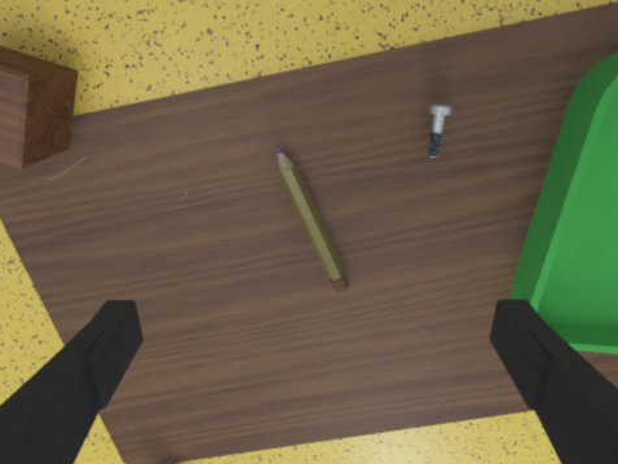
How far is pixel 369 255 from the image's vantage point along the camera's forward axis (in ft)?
0.827

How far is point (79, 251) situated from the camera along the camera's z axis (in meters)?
0.252

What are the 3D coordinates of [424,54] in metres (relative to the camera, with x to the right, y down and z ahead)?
(0.059, -0.090, 0.205)

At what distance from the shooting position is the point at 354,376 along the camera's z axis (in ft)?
0.953

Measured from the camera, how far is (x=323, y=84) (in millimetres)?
211

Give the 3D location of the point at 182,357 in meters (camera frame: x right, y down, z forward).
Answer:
(-0.085, 0.084, 0.284)

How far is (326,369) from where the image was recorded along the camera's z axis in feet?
0.945

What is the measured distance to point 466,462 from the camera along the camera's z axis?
325 mm

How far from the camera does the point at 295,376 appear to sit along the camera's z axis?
291 mm

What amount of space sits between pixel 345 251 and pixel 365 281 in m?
0.024

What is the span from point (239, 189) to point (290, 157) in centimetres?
3.5

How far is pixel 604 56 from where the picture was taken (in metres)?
0.205

